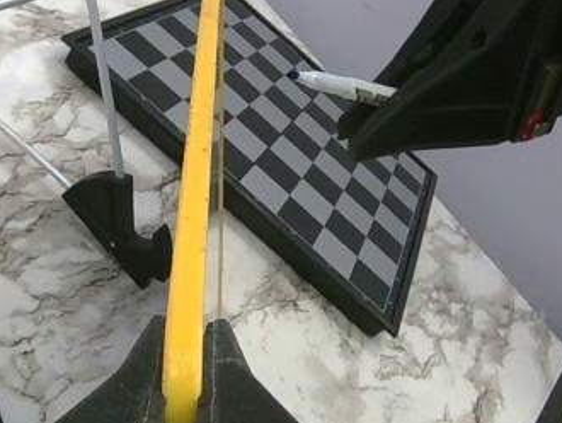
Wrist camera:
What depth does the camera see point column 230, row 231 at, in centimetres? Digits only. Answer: 47
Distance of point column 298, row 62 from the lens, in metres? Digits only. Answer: 0.71
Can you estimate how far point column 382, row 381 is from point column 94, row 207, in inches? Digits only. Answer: 9
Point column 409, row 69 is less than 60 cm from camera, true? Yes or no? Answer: Yes
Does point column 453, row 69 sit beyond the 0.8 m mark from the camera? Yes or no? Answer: No
